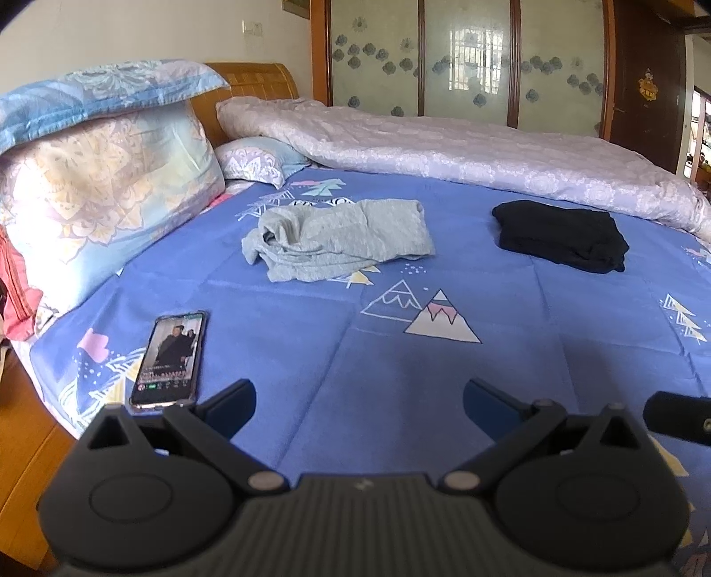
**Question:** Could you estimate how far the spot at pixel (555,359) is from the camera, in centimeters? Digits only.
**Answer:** 32.4

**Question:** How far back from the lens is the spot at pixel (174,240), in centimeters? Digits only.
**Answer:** 57.9

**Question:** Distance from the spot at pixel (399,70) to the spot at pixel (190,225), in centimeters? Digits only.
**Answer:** 186.3

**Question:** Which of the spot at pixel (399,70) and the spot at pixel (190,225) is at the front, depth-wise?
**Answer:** spot at pixel (190,225)

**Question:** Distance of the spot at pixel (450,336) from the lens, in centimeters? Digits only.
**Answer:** 36.6

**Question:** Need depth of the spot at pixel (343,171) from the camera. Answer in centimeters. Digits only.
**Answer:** 94.3

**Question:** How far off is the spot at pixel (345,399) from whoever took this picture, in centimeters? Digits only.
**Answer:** 29.4

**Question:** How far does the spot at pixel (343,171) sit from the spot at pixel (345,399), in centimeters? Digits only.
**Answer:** 81.8

